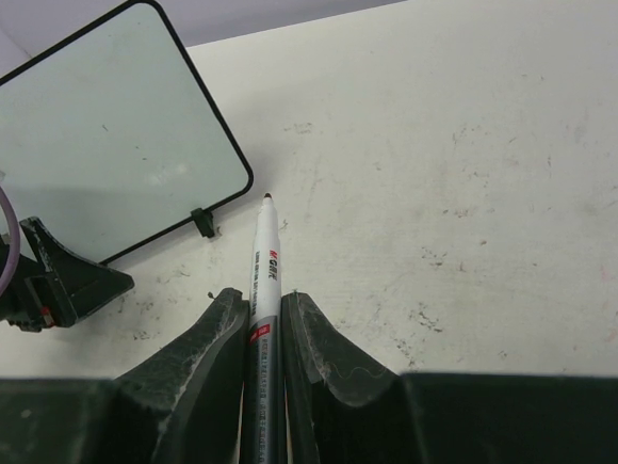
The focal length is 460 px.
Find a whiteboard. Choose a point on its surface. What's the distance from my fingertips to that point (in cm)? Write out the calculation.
Where the fingertips would meet: at (264, 299), depth ≈ 14.9 cm
Whiteboard: at (99, 128), depth ≈ 45.0 cm
Ahead = object depth - fingertip depth = 45.0 - 14.9 = 30.1 cm
Right of the fingertips ≈ -16.7 cm
Down from the fingertips ≈ -12.9 cm
Straight-line distance = √(ahead² + right² + down²) = √(30.1² + (-16.7)² + (-12.9)²) = 36.8 cm
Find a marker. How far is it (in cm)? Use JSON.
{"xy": [262, 437], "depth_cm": 9.5}
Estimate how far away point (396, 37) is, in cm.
56.5
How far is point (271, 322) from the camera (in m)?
0.127
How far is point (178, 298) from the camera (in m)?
0.486
